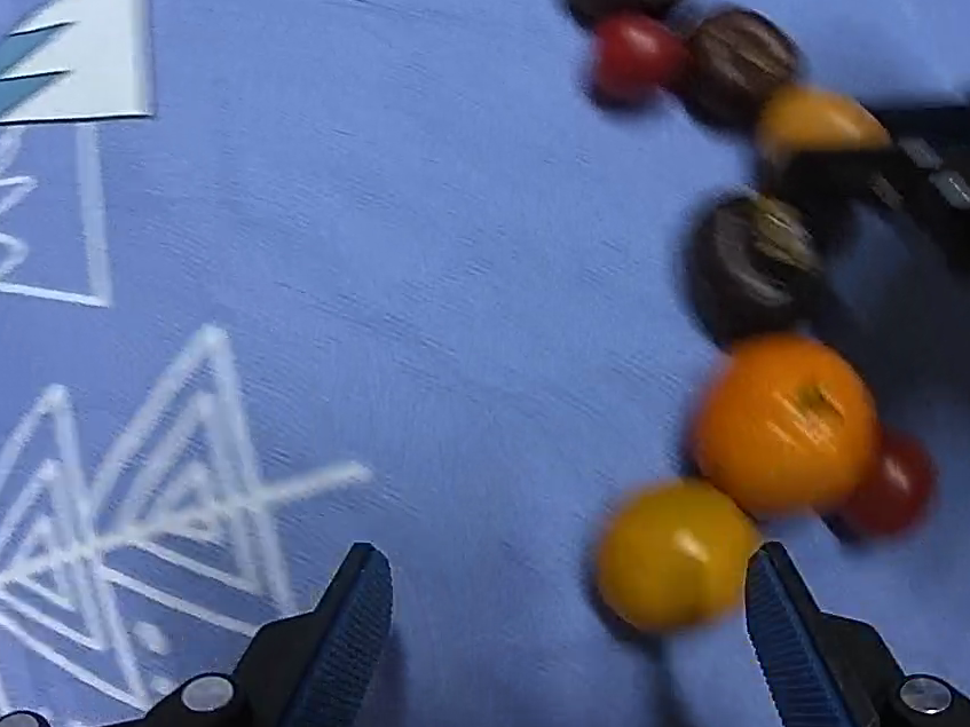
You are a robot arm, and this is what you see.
### Placing a thin print of this photo face down on a lightbox and looking down through the paper, which side would the smaller orange fruit at (786,426) appear on: left or right?
Left

### To centre the smaller orange fruit at (786,426), which direction would be productive to pan, right or left?
Right

